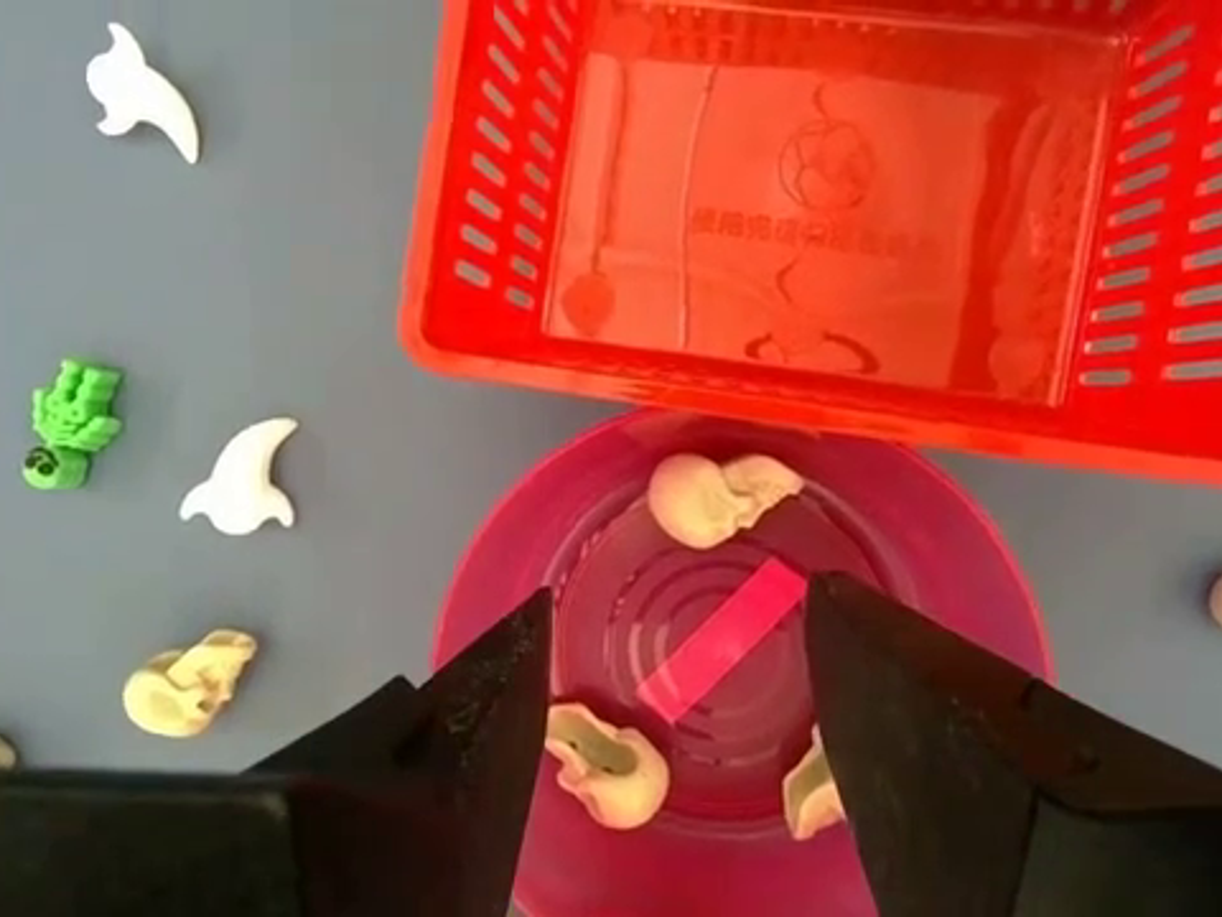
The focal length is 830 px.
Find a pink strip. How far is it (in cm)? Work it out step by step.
Pixel: (729, 635)
Edge pixels: (653, 708), (793, 572)
Size in pixels = sqrt((793 - 653)^2 + (708 - 572)^2) = 195 px
Real size ≈ 4.8 cm
Depth = focal length * real size / size in pixels = 830 * 4.8 / 195 = 20.4 cm
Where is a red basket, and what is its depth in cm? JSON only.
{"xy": [462, 230], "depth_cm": 16.5}
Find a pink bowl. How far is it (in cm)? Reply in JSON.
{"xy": [500, 551], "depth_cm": 17.3}
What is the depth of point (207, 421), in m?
0.217
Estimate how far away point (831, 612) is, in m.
0.092
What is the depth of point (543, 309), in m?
0.199
